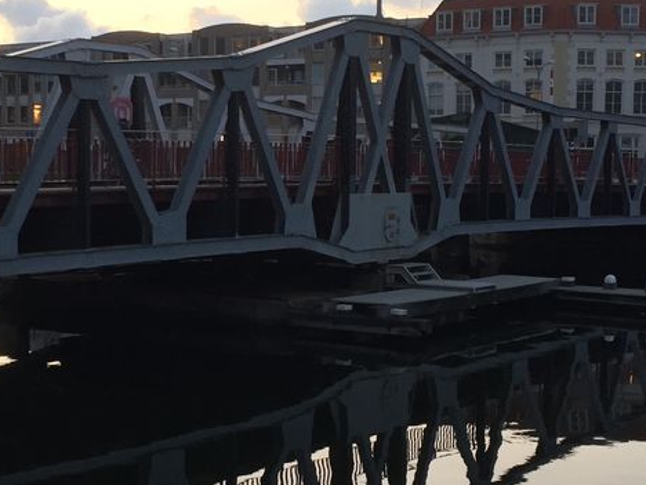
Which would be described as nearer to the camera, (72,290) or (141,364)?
(141,364)

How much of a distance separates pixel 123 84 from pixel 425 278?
11354 millimetres

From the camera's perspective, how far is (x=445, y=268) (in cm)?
5616

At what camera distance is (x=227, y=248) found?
28548 millimetres

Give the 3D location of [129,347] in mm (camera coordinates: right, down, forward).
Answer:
(-5436, 2939, 33992)

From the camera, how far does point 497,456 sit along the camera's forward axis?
2228 cm

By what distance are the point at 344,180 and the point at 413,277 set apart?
17.2 ft

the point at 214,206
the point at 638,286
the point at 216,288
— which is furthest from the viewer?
the point at 638,286

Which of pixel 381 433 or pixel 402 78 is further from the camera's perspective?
pixel 402 78

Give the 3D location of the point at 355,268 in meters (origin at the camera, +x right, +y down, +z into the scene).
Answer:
(0.97, 0.79, 36.93)

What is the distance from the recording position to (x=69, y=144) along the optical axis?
29.5 meters

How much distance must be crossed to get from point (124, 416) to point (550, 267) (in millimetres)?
38992

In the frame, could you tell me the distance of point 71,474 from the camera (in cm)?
2048

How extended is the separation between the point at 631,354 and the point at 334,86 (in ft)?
37.2

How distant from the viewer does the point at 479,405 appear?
26748mm

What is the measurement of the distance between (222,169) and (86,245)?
10.3m

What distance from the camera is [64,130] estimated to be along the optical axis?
22.5 m

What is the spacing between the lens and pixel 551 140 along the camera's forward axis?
47.2 meters

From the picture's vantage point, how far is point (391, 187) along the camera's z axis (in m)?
35.4

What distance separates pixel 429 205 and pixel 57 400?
17.9 m

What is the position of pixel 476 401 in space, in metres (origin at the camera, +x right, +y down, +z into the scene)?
(3.38, 3.49, 27.19)

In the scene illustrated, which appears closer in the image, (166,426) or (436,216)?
(166,426)

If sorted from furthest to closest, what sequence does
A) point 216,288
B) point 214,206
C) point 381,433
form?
point 216,288 → point 214,206 → point 381,433
